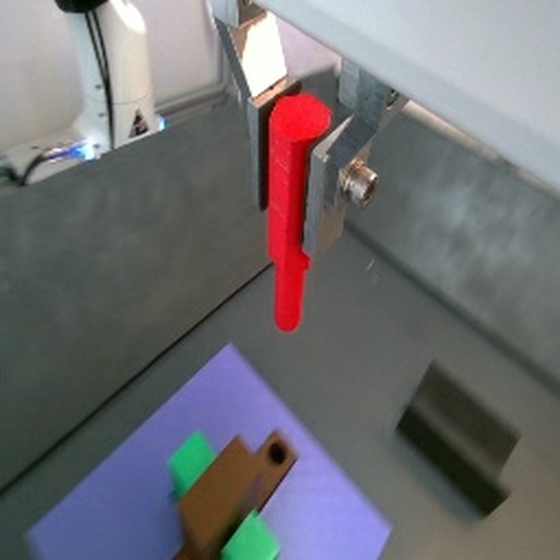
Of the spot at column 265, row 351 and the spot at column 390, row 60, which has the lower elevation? spot at column 265, row 351
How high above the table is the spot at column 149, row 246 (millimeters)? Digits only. 84
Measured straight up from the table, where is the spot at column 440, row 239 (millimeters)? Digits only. 52
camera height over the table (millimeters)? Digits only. 388
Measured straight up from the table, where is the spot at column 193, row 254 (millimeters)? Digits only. 59
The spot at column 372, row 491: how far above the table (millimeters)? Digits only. 0
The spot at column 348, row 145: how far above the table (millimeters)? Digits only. 341
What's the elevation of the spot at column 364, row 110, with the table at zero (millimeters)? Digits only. 350
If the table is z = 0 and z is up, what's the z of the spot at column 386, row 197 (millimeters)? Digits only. 55
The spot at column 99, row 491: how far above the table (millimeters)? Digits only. 54
